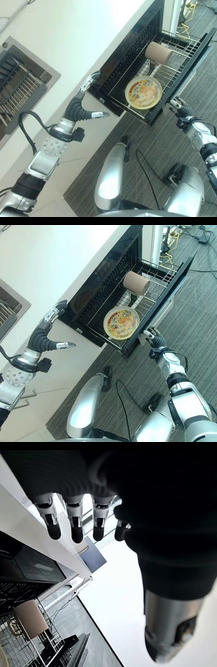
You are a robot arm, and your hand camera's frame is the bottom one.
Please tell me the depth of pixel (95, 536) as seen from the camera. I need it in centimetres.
Roughly 17.1 centimetres.
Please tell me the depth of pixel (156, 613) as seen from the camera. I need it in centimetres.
Roughly 9.1 centimetres.
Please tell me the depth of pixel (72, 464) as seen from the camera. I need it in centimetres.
Roughly 7.3 centimetres.
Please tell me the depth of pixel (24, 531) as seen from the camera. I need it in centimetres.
Roughly 21.1 centimetres.
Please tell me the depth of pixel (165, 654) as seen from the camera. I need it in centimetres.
Roughly 11.6 centimetres.
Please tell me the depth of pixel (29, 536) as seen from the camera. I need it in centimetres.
Roughly 23.3 centimetres.
